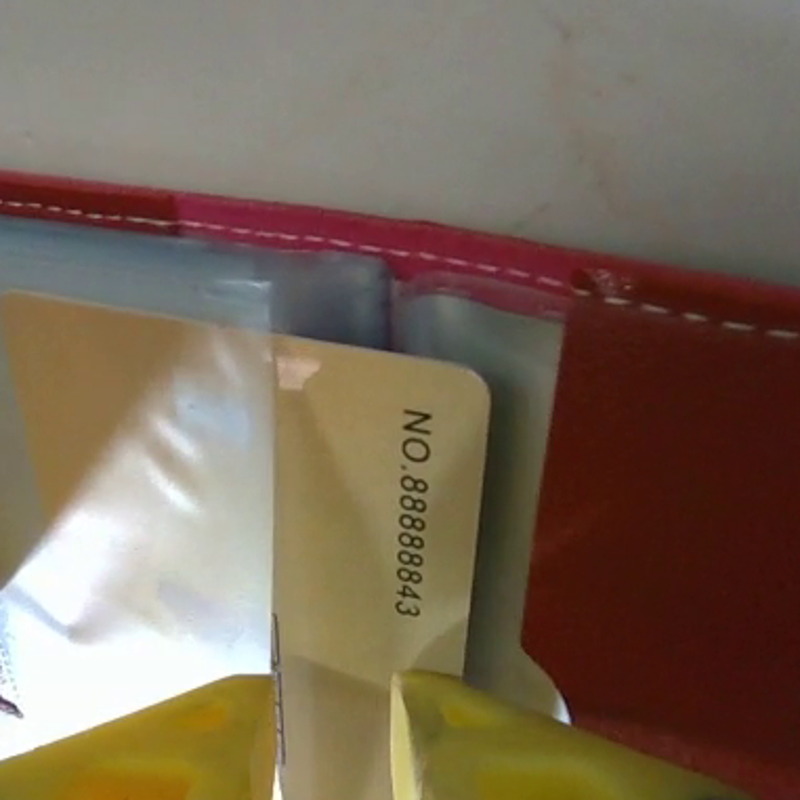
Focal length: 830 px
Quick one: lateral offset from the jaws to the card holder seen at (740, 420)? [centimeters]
Right by 3.2cm.
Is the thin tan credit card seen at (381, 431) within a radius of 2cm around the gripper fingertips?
No.
